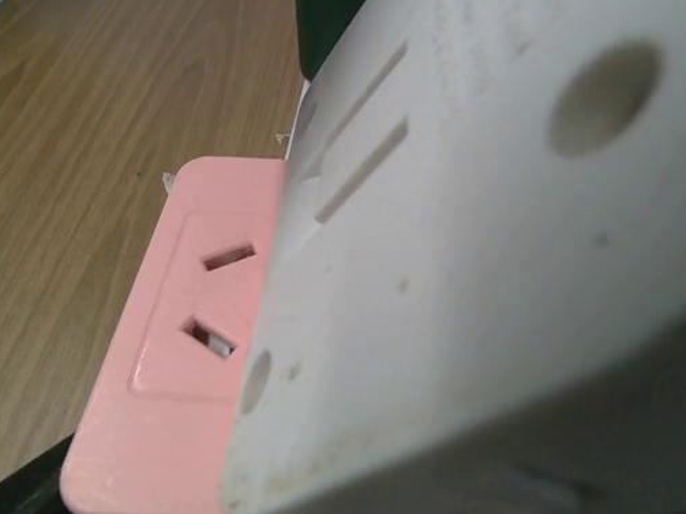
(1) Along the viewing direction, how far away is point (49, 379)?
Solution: 6.2 in
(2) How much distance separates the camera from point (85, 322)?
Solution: 6.8 in
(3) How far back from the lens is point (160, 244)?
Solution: 3.0 in
